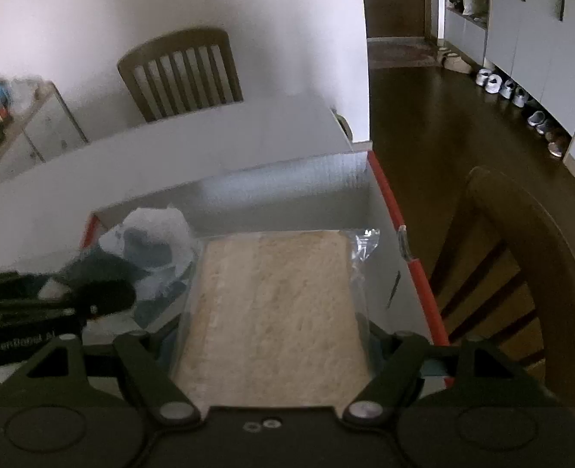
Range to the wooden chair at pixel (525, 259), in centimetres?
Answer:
About 30.4 centimetres
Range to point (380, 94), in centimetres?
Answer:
About 188.1 centimetres
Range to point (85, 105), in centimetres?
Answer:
About 111.2 centimetres
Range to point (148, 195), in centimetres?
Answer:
About 27.7 centimetres
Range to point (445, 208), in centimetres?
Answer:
About 127.7 centimetres
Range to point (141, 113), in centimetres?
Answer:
About 115.7 centimetres
